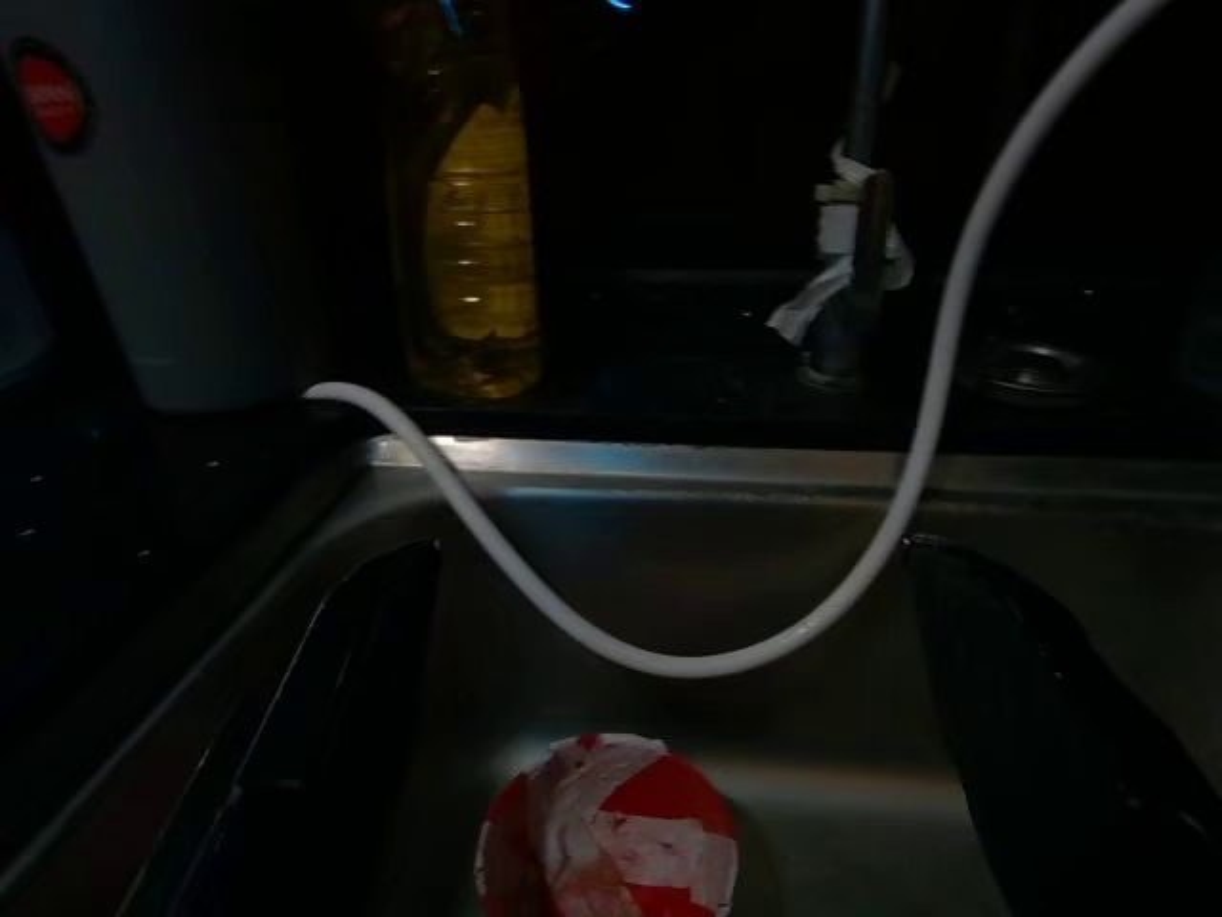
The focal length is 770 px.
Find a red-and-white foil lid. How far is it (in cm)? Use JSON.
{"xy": [606, 835], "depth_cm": 41.2}
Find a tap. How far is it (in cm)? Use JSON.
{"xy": [854, 209], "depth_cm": 36.5}
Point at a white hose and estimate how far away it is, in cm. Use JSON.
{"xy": [623, 654], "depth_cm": 38.1}
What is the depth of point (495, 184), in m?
0.392
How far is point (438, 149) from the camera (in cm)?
39.2
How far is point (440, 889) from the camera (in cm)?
39.2
